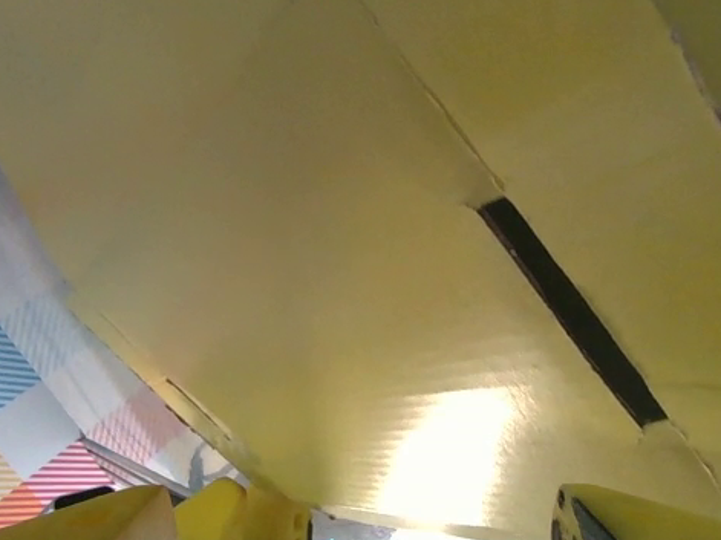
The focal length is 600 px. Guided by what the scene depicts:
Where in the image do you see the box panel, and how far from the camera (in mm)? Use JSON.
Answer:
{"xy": [375, 227], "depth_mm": 127}

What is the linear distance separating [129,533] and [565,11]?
3.52 inches

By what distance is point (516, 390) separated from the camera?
13.7cm

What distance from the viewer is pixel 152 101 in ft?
0.468

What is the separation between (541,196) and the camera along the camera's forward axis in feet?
0.330

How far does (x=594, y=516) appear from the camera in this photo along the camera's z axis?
0.254 feet

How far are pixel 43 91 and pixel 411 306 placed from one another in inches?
4.80

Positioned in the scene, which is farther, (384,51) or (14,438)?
(14,438)

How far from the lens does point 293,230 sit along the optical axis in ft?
0.469

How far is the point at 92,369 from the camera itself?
1.523ft

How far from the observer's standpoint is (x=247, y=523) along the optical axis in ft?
0.991

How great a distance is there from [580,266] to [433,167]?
0.031m

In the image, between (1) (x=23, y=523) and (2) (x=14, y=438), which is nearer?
(1) (x=23, y=523)

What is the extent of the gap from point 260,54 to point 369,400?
0.336 ft

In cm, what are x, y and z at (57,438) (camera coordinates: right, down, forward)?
(-36.9, 20.5, 71.6)

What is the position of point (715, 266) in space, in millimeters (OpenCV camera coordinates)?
(55, 0, 93)

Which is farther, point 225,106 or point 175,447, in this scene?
point 175,447

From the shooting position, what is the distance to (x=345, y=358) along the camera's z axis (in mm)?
169
